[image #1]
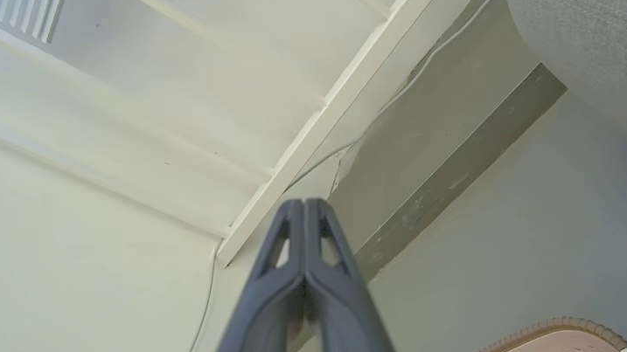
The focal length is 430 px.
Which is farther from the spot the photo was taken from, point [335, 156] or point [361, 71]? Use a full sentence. As for point [335, 156] and point [361, 71], the farther away is point [335, 156].
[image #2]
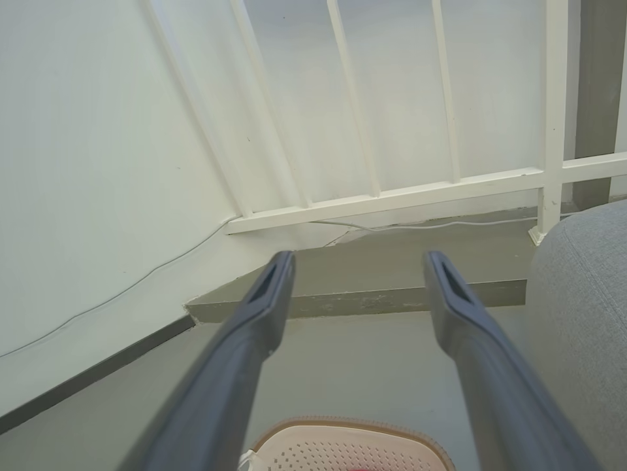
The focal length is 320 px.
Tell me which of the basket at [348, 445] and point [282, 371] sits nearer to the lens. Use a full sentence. The nearer to the camera, of the basket at [348, 445] and point [282, 371], is the basket at [348, 445].
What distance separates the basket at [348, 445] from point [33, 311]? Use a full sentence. The distance from the basket at [348, 445] to point [33, 311] is 76.9 centimetres.
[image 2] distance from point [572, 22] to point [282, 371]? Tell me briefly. Point [572, 22] and point [282, 371] sit about 99.9 centimetres from each other.
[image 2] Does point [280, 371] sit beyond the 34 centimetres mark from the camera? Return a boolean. true
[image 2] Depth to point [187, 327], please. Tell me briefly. The depth of point [187, 327] is 93.5 centimetres.
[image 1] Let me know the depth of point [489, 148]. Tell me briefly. The distance from the camera to point [489, 148] is 66.7 centimetres.
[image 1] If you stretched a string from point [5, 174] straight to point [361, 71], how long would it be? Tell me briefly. Going straight from point [5, 174] to point [361, 71] covers 67.9 centimetres.
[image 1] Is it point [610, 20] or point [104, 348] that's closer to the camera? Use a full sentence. Of point [610, 20] and point [104, 348], the one in front from the camera's view is point [610, 20].
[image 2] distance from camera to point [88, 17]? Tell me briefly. The photo places point [88, 17] at a depth of 66.2 centimetres.
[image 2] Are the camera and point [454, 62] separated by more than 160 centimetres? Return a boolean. false
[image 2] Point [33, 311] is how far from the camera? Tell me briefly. Point [33, 311] appears at a camera distance of 76.0 centimetres.
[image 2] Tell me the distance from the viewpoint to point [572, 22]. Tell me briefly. Point [572, 22] lies at roughly 63.8 centimetres from the camera.
